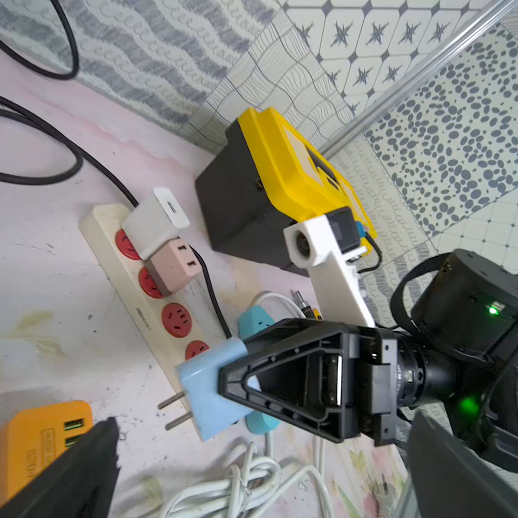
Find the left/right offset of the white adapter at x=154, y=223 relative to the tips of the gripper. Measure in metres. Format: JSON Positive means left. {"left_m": 0.110}
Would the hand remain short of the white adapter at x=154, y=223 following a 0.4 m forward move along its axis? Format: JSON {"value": false}
